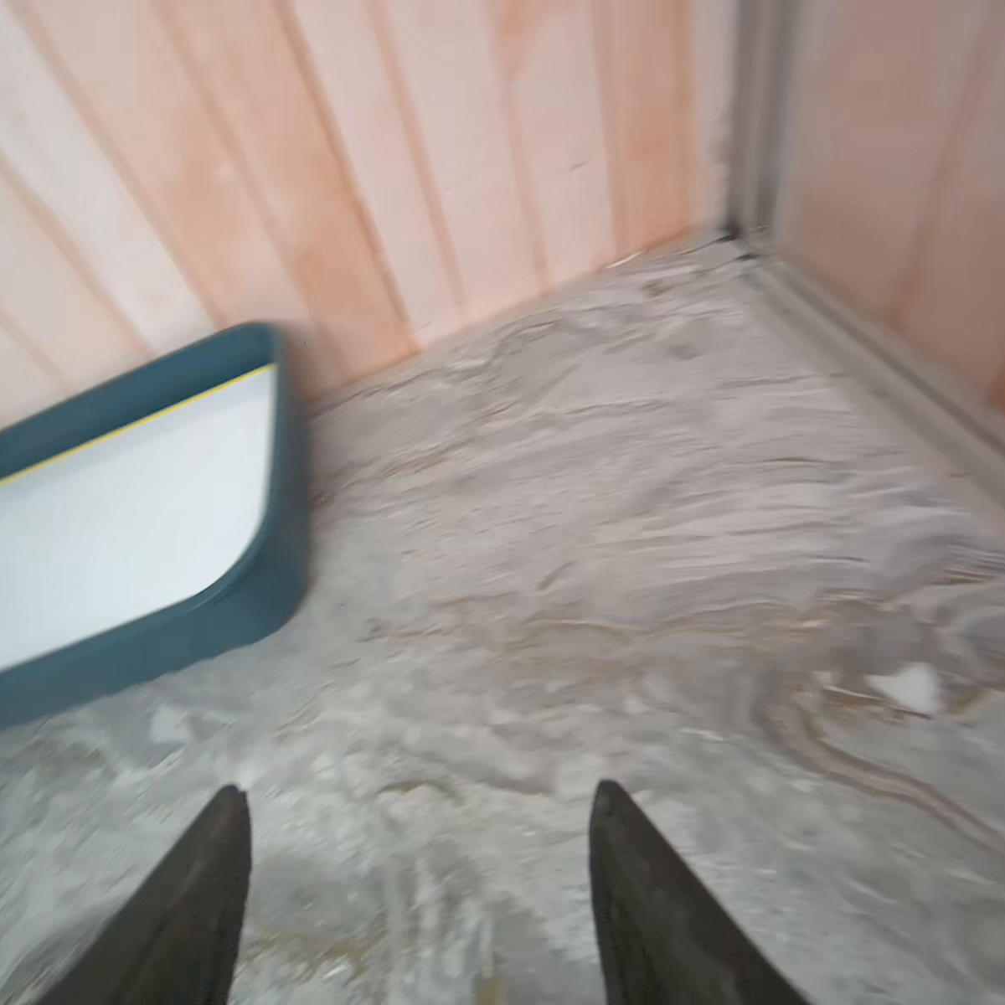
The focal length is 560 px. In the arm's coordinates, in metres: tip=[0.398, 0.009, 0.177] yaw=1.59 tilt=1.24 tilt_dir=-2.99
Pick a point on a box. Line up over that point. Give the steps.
Box: at (59, 671)
Spot straight below the gripper: (585, 952)
Offset right in the image: about -0.256 m
Offset up in the image: about 0.117 m
Image right, in the arm's axes = (cos(yaw), sin(yaw)) = (cos(1.59), sin(1.59)) = (-0.019, 1.000)
Image up, in the arm's axes = (-sin(yaw), cos(yaw)) = (-1.000, -0.019)
Move = offset right * image right + offset up * image up = -0.256 * (-0.019, 1.000) + 0.117 * (-1.000, -0.019) = (-0.112, -0.258) m
New position = tip + move = (0.398, 0.009) + (-0.112, -0.258) = (0.286, -0.249) m
Distance to move = sqrt((-0.112)^2 + (-0.258)^2) = 0.281 m
Lined up already (within 0.02 m)? 0.281 >= 0.02, so no
